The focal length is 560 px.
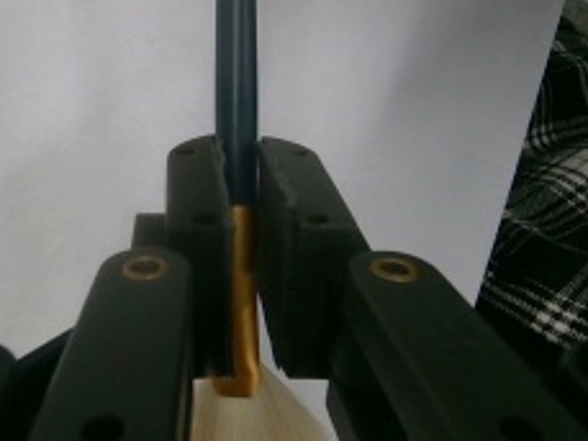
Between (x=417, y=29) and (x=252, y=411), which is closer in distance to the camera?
(x=252, y=411)

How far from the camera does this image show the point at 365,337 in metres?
0.074

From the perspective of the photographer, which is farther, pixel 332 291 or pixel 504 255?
pixel 504 255

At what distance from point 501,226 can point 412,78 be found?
8.1 cm

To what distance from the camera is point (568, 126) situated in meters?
0.304

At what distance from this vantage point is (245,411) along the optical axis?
0.098 meters

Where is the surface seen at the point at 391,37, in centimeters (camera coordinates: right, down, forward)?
(3.4, -6.6, 21.0)

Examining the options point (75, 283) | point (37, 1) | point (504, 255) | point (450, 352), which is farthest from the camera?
point (504, 255)

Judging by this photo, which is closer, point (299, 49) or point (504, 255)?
point (299, 49)

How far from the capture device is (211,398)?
0.098 meters

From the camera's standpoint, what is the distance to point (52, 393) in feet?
0.176

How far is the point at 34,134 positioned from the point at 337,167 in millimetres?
95

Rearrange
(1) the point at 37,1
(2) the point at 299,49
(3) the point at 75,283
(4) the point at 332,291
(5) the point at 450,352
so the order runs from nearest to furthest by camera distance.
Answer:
(5) the point at 450,352 → (4) the point at 332,291 → (3) the point at 75,283 → (1) the point at 37,1 → (2) the point at 299,49

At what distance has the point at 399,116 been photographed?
0.200 m

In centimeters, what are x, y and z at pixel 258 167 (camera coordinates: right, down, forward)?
(-0.7, -0.9, 10.1)

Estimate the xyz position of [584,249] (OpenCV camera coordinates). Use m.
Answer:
(0.115, 0.012, 0.245)

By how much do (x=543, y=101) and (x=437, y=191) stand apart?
0.495 feet

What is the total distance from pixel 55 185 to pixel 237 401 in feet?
0.297

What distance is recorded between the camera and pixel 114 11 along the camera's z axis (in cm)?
17.8

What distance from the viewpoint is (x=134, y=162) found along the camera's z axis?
0.163m

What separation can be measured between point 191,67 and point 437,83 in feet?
0.292

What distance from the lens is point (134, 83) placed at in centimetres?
17.2

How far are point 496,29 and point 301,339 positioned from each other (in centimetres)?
18.4
